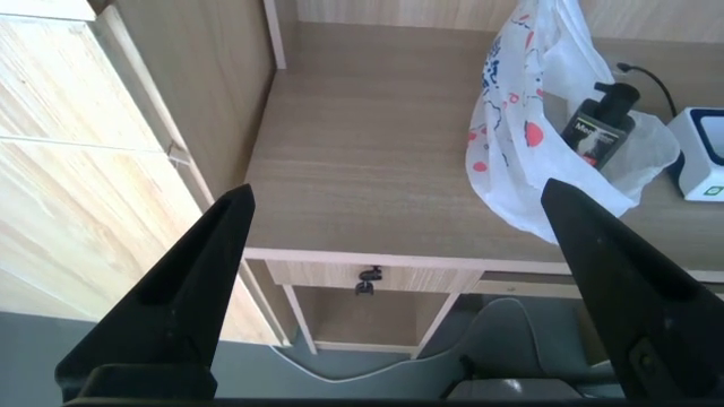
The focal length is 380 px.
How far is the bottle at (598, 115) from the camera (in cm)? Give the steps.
True span ≈ 5.9 cm
Edges: (581, 103), (627, 136)
Apparent span = sqrt((627 - 581)^2 + (136 - 103)^2) = 57 px
Distance = focal length * true span / apparent span = 380 * 5.9 / 57 = 39.3 cm
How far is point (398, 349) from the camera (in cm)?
96.4
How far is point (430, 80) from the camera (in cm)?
58.9
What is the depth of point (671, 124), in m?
0.49
